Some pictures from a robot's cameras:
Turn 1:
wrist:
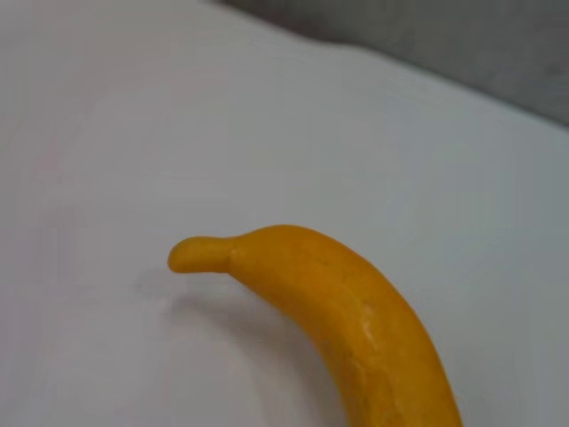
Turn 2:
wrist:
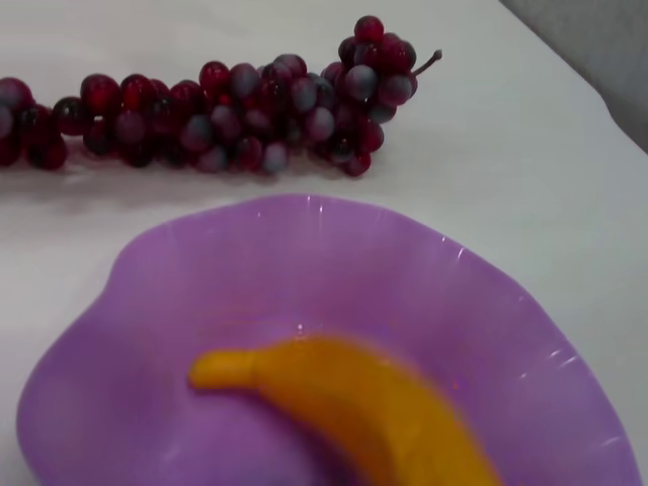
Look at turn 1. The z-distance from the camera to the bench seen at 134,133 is 356 millimetres.
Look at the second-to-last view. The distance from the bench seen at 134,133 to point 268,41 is 143 millimetres.
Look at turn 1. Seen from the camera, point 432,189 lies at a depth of 390 millimetres.
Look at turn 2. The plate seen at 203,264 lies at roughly 286 millimetres from the camera.
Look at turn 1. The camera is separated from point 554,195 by 413 millimetres.
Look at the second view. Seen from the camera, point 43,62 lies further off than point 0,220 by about 94 millimetres.
